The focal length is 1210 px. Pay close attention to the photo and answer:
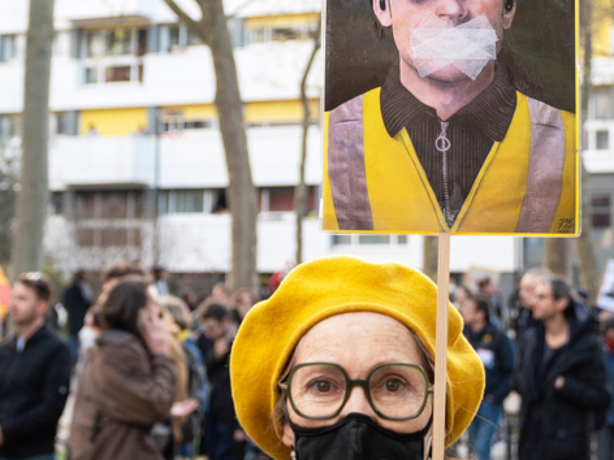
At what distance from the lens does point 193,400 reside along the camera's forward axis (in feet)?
29.6

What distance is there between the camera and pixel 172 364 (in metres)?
6.70

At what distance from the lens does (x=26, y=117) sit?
1427cm

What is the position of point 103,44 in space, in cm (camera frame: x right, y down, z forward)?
(-813, -742, 4868)

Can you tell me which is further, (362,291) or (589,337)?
(589,337)

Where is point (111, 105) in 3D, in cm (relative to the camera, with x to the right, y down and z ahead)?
(-776, -494, 4836)

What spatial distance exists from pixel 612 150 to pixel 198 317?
2911cm

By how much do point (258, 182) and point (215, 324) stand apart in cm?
3723

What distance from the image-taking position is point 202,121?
47.4 m

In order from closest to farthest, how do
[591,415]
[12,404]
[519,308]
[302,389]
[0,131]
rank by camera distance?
[302,389] → [12,404] → [591,415] → [519,308] → [0,131]

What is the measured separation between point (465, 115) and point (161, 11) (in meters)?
46.4

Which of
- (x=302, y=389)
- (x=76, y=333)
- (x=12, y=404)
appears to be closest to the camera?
(x=302, y=389)

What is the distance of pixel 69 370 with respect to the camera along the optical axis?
7.20 metres

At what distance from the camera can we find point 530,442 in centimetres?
804

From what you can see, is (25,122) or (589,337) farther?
(25,122)

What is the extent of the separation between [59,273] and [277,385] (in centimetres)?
3611

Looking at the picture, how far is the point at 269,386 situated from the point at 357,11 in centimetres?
78

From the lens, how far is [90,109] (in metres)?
48.8

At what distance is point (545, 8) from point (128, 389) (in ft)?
14.7

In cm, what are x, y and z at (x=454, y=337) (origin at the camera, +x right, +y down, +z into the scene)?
(31, 22, 249)

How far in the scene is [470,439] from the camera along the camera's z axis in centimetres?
1205

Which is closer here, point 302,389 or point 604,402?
point 302,389

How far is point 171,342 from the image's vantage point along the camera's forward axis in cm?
722
